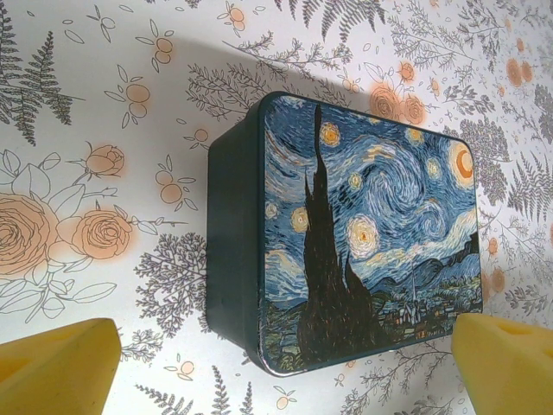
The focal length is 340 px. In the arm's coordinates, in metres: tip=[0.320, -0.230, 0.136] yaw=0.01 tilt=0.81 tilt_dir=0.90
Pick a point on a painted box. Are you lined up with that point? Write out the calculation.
Painted box: at (342, 237)
Where the gripper would land, going straight down: (171, 294)
Error right in the picture ≈ 0.063 m
Error up in the picture ≈ 0.029 m
Picture right, in the arm's axes = (cos(yaw), sin(yaw)) = (cos(0.01), sin(0.01)) = (1.000, 0.010)
Picture up, in the arm's axes = (-sin(yaw), cos(yaw)) = (-0.010, 1.000)
Move = error right × picture right + error up × picture up = 0.063 × (1.000, 0.010) + 0.029 × (-0.010, 1.000) = (0.063, 0.030) m
Goal = tip + move = (0.320, -0.230) + (0.063, 0.030) = (0.383, -0.200) m
Length of the move = √(0.063² + 0.030²) = 0.070 m
Lined up (within 0.02 m)? 0.070 ≥ 0.02, so no
